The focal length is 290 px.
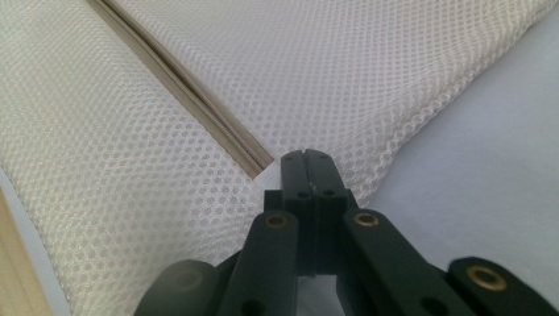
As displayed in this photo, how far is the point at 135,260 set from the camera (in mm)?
89

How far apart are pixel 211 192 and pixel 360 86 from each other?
0.10 meters

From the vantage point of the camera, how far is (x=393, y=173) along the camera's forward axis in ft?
0.36

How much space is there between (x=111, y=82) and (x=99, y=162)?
0.07 m

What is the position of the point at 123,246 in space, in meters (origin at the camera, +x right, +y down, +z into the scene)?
(-0.050, 0.029, 0.091)

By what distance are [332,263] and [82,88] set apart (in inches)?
6.45

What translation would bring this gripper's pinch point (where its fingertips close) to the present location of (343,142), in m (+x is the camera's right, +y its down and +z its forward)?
(0.017, -0.012, 0.001)

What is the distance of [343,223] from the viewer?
69 mm

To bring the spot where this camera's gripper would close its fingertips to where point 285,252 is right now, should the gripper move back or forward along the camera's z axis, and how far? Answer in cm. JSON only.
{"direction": "back", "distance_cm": 5.2}

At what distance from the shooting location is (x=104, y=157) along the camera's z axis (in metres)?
0.12

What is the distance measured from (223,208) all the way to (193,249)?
0.02 metres

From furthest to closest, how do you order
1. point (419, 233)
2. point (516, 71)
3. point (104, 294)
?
point (516, 71) > point (419, 233) > point (104, 294)

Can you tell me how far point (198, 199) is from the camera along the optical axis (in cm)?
9.9

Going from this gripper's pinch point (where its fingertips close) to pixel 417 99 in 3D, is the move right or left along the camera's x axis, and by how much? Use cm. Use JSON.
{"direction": "right", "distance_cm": 5.1}

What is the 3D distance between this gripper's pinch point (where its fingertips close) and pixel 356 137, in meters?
0.03

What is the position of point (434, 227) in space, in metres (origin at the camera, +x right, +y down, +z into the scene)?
(0.062, 0.028, 0.113)

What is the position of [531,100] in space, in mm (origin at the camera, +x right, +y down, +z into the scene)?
(127, -29, 142)

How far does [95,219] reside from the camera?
0.10 m

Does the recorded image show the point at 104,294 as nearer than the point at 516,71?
Yes

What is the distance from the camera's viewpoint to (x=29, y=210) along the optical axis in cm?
10.6

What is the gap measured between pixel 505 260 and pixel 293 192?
8.6 cm

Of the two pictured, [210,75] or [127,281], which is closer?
[127,281]

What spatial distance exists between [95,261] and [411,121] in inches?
4.99

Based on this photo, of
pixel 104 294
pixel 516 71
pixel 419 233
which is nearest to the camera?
pixel 104 294

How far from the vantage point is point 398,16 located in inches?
7.04

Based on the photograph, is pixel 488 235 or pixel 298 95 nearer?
pixel 488 235

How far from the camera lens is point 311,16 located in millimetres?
190
